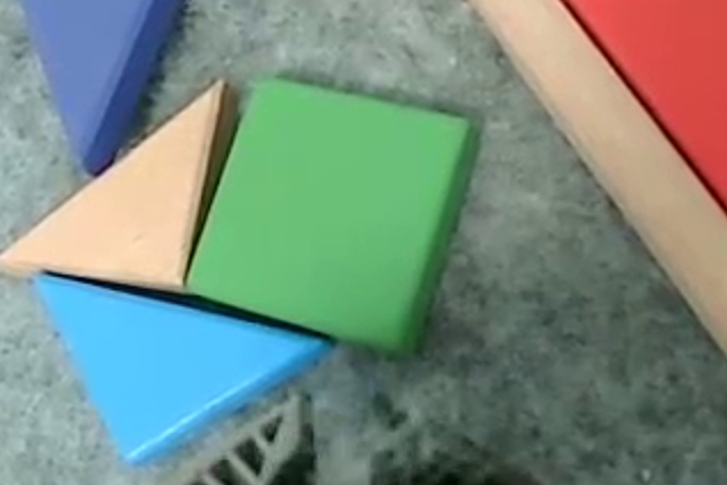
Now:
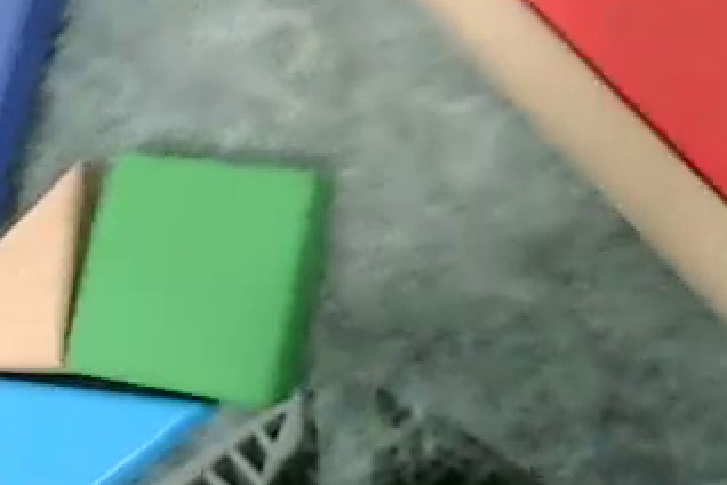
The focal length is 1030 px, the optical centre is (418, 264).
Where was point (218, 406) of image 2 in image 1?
[337, 346]
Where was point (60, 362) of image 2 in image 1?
[181, 281]
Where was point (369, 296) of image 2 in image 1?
[503, 254]
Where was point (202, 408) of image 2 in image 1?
[321, 345]
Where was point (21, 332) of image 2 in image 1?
[143, 247]
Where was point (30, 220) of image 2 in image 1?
[163, 135]
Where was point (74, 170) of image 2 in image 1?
[213, 89]
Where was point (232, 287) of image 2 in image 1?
[367, 227]
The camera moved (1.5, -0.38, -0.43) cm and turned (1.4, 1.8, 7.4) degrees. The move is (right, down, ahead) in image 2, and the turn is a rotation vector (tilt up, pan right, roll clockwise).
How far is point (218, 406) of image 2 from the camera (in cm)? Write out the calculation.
Same point in image 1: (337, 346)
Lens distortion: small
Corrected for the turn = (337, 346) rotated by (-1.4, -1.8, -7.4) degrees = (317, 383)
Shift in x = 317 - 218 = 99 px
Pixels from centre = 317 - 418 = -101 px
Depth = (focal length * move right - pixels from centre * move ahead) / shift = (1030 * 1.5 - (-101) * (-0.43)) / 99 = (1545 - 43.43) / 99 = 1501.57 / 99 = 15.2 cm
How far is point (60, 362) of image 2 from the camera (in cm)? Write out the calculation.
Same point in image 1: (181, 281)
Lens distortion: small
Corrected for the turn = (181, 281) rotated by (-1.4, -1.8, -7.4) degrees = (152, 339)
Shift in x = 152 - 60 = 92 px
Pixels from centre = 152 - 418 = -266 px
Depth = (focal length * move right - pixels from centre * move ahead) / shift = (1030 * 1.5 - (-266) * (-0.43)) / 92 = (1545 - 114.38) / 92 = 1430.62 / 92 = 15.6 cm
